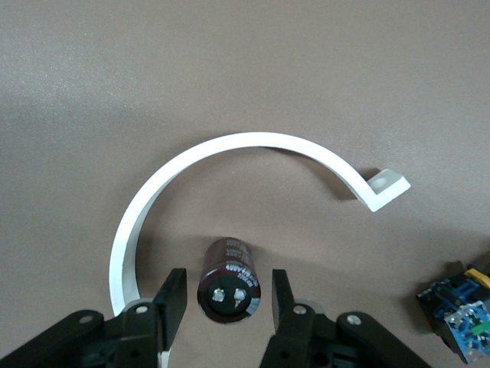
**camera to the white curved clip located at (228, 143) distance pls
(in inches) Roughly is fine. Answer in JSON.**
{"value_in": 6}

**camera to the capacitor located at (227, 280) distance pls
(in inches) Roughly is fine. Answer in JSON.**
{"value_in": 5}

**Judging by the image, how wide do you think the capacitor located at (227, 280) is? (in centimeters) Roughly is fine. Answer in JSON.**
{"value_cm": 3}

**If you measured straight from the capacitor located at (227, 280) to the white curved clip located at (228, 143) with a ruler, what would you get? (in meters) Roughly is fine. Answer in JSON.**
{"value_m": 0.07}

